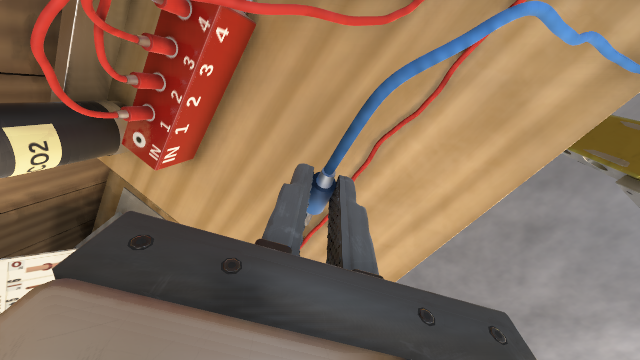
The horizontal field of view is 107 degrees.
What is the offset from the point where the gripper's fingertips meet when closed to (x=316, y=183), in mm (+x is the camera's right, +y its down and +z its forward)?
(-3, 0, -11)

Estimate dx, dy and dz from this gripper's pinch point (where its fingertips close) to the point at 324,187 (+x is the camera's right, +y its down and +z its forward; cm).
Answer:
(0.1, 0.2, -1.2)

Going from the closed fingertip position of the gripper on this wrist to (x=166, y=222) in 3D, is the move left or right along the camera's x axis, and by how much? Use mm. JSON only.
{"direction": "left", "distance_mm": 40}

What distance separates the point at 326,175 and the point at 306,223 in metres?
0.062

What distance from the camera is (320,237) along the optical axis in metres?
0.369

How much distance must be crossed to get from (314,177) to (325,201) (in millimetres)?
17

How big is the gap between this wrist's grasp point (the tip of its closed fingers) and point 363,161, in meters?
0.173

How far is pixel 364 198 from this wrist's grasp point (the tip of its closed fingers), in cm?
18.9

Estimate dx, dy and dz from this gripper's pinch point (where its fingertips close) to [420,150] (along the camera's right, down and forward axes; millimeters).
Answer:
(121, -38, 139)

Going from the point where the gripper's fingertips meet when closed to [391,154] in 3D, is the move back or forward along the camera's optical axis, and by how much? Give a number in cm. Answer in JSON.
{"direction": "forward", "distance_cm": 14.9}

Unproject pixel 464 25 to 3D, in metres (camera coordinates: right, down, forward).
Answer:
(0.147, -0.157, 0.243)

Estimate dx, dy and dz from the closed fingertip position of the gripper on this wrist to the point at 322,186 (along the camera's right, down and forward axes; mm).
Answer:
(0, 2, -13)

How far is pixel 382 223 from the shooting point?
1.100 ft

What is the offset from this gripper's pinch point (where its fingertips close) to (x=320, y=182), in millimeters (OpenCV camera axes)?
(-1, -1, -14)

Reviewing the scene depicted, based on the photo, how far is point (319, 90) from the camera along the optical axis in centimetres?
29.9

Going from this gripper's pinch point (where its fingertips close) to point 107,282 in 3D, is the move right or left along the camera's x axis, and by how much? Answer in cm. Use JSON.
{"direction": "left", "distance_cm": 4.1}

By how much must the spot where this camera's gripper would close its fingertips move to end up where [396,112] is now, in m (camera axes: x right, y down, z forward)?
(0.090, -0.082, 0.132)

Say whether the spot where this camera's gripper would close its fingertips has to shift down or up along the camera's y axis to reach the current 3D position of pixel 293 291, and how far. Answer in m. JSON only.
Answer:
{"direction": "down", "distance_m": 0.024}

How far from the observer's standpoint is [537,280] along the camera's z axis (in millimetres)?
1098
